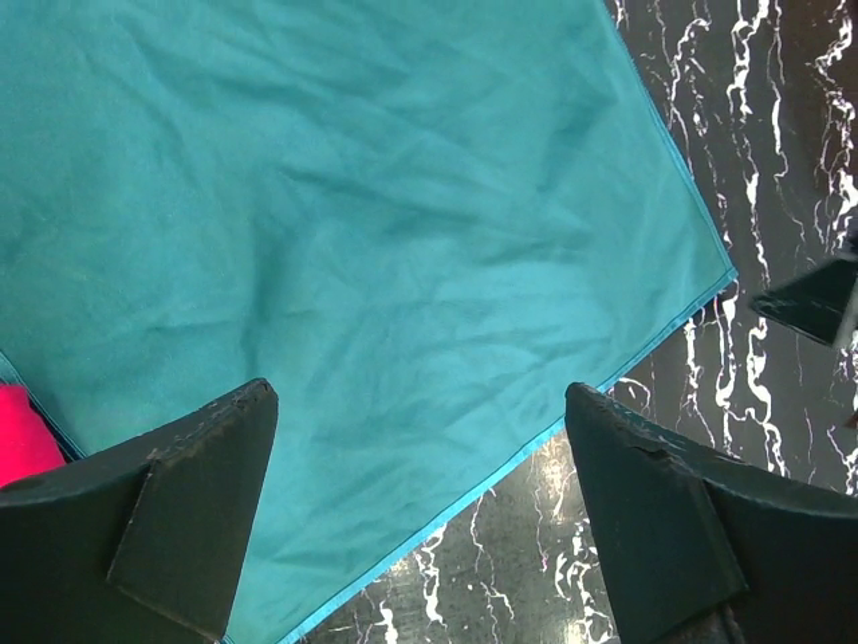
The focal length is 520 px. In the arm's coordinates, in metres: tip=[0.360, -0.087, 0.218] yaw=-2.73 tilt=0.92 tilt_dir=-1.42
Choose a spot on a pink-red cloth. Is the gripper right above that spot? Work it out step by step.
Pink-red cloth: pixel (28, 446)
Where the gripper would land: (323, 357)
Offset right in the image ≈ -0.152 m
Offset up in the image ≈ -0.043 m
Image right, in the arm's axes = (cos(yaw), sin(yaw)) = (cos(-2.73), sin(-2.73)) = (-0.916, -0.400)
Image up, in the arm's axes = (-sin(yaw), cos(yaw)) = (0.400, -0.916)
Move = offset right × image right + offset up × image up = -0.152 × (-0.916, -0.400) + (-0.043) × (0.400, -0.916) = (0.122, 0.100) m
Goal = tip + move = (0.360, -0.087) + (0.122, 0.100) = (0.482, 0.013) m
Distance to move = √(0.122² + 0.100²) = 0.158 m
Lined up (within 0.02 m)? 0.158 ≥ 0.02, so no
